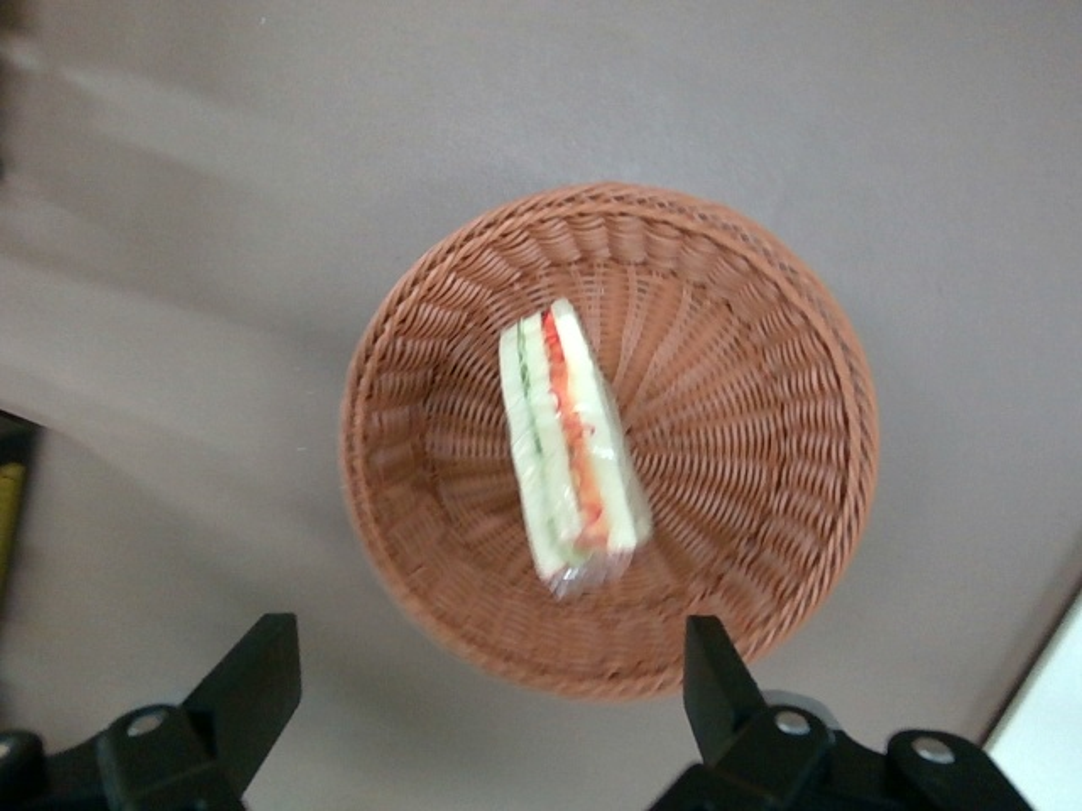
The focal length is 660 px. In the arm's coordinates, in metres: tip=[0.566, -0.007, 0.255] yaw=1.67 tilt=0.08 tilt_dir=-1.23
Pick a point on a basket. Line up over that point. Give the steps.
Basket: at (731, 359)
Spot straight below the gripper: (541, 465)
Gap right in the image ≈ 0.106 m
Gap up in the image ≈ 0.041 m
Image right, in the arm's axes = (cos(yaw), sin(yaw)) = (cos(1.67), sin(1.67)) = (-0.099, 0.995)
Image up, in the arm's axes = (-sin(yaw), cos(yaw)) = (-0.995, -0.099)
Move = gap right × image right + gap up × image up = 0.106 × (-0.099, 0.995) + 0.041 × (-0.995, -0.099) = (-0.051, 0.101) m
New position = tip + move = (0.566, -0.007) + (-0.051, 0.101) = (0.515, 0.094) m
Distance to move = √((-0.051)² + 0.101²) = 0.113 m
Lined up before moving (within 0.02 m)? 0.113 ≥ 0.02, so no
